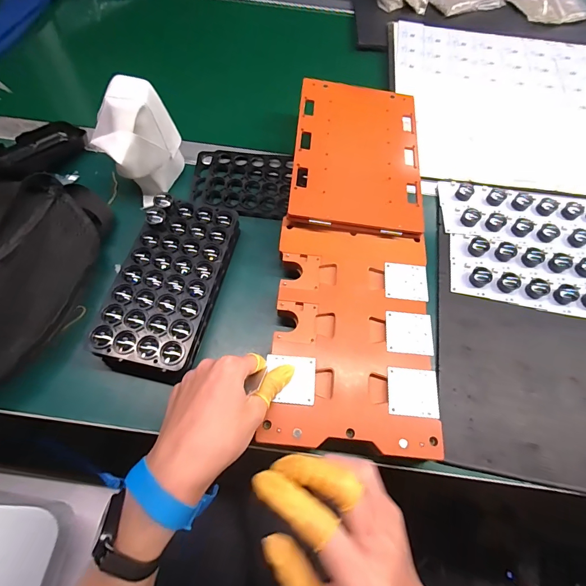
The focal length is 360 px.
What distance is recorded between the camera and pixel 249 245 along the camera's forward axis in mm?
459

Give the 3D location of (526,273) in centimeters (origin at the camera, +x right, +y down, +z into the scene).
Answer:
(28.7, -2.5, 44.1)

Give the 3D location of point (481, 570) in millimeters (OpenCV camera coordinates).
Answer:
(366, 538, 719)

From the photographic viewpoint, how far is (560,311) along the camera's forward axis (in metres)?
0.422

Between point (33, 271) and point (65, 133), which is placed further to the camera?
point (65, 133)

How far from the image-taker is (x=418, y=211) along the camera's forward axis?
16.69 inches

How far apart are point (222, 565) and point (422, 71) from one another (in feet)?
2.478

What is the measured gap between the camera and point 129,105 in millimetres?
384

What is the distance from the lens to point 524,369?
39.8cm

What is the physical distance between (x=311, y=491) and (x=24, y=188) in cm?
44.1

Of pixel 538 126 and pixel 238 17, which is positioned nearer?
pixel 538 126

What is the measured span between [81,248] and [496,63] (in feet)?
2.362

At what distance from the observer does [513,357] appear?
404mm

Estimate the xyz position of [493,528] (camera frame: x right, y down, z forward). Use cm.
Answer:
(40.7, 47.7, 74.8)

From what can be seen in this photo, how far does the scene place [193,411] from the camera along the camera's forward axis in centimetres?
28.3

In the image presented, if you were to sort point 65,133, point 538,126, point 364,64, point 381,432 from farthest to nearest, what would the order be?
point 364,64
point 538,126
point 65,133
point 381,432

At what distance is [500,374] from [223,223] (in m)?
0.350

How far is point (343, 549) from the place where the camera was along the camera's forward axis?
0.687ft

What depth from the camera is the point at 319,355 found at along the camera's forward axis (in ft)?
1.190

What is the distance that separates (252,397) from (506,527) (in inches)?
29.93

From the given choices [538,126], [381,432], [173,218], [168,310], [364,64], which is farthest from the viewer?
[364,64]

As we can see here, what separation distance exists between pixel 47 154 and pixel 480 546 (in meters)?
1.013

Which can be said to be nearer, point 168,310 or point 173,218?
point 168,310
